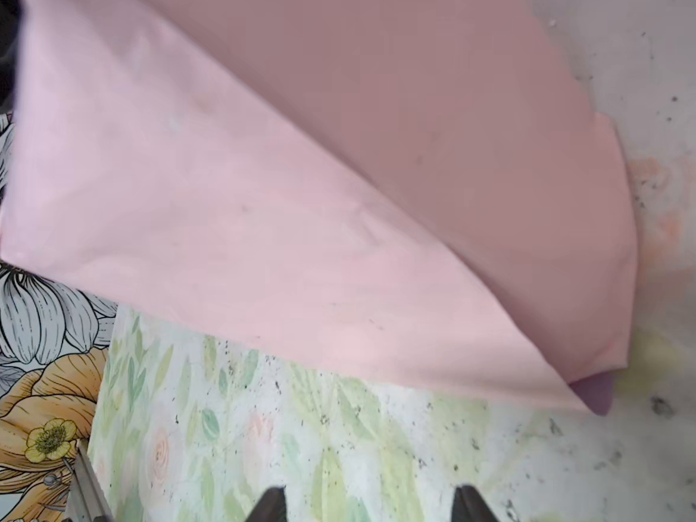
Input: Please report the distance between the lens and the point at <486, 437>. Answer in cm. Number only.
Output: 13.7
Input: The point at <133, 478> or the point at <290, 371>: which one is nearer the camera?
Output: point at <290, 371>
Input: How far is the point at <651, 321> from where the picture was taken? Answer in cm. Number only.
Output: 10.8
